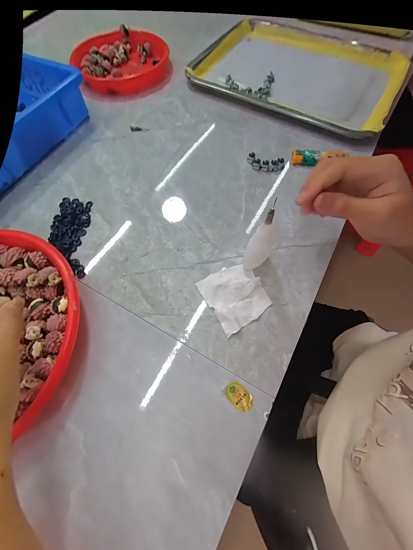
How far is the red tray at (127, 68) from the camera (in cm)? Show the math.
Opposite edges: (69, 60), (169, 60)
True size ≈ 18.3 cm
Apparent size = 169 - 69 = 100 px
Focal length ≈ 230 px
Depth = focal length * true size / apparent size = 230 * 18.3 / 100 = 42.1 cm
